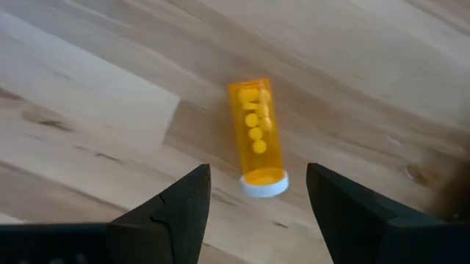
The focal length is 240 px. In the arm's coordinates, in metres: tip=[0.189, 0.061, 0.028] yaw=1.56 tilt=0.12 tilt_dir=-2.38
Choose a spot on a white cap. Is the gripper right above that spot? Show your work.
White cap: at (257, 191)
Spot straight below the gripper: (262, 148)
Offset right in the image ≈ -0.003 m
Offset up in the image ≈ -0.022 m
Image right, in the arm's axes = (cos(yaw), sin(yaw)) = (cos(1.56), sin(1.56)) = (0.011, 1.000)
Image up, in the arm's axes = (-sin(yaw), cos(yaw)) = (-1.000, 0.011)
Move = offset right × image right + offset up × image up = -0.003 × (0.011, 1.000) + (-0.022) × (-1.000, 0.011) = (0.022, -0.003) m
New position = tip + move = (0.189, 0.061) + (0.022, -0.003) = (0.211, 0.058) m
Length of the move = √(0.022² + (-0.003)²) = 0.022 m
Lined up (within 0.02 m)? 0.022 ≥ 0.02, so no
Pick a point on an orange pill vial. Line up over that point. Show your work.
Orange pill vial: at (265, 178)
Spot straight below the gripper: (262, 148)
Offset right in the image ≈ 0.002 m
Offset up in the image ≈ -0.016 m
Image right, in the arm's axes = (cos(yaw), sin(yaw)) = (cos(1.56), sin(1.56)) = (0.011, 1.000)
Image up, in the arm's axes = (-sin(yaw), cos(yaw)) = (-1.000, 0.011)
Move = offset right × image right + offset up × image up = 0.002 × (0.011, 1.000) + (-0.016) × (-1.000, 0.011) = (0.016, 0.002) m
New position = tip + move = (0.189, 0.061) + (0.016, 0.002) = (0.205, 0.063) m
Length of the move = √(0.016² + 0.002²) = 0.016 m
Lined up before the move (within 0.02 m)? 0.016 < 0.02, so yes
